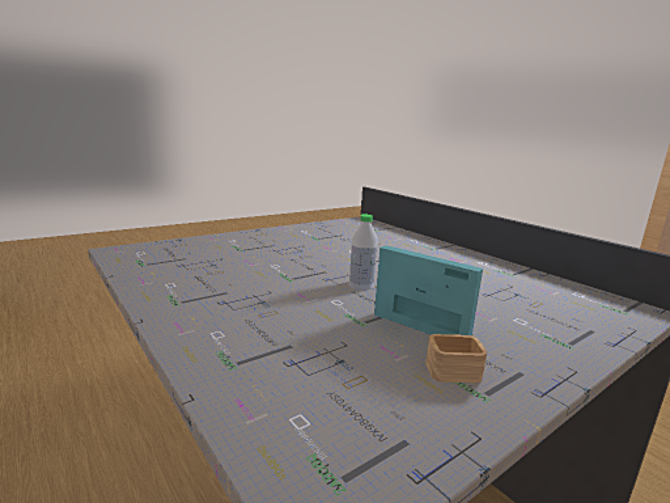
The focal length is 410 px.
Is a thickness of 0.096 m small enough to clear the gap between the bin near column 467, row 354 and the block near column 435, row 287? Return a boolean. False
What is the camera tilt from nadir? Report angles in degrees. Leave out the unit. 73
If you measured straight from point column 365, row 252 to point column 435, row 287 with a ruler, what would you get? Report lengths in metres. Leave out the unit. 0.254
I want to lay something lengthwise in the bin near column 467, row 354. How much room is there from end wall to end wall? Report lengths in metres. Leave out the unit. 0.075
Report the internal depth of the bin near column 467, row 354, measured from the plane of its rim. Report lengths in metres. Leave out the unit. 0.046
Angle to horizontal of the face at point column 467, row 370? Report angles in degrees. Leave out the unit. 90
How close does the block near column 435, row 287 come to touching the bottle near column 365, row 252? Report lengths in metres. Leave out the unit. 0.125
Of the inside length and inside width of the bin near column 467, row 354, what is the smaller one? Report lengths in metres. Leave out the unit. 0.055
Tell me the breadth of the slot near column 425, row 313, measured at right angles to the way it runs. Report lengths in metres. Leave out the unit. 0.043
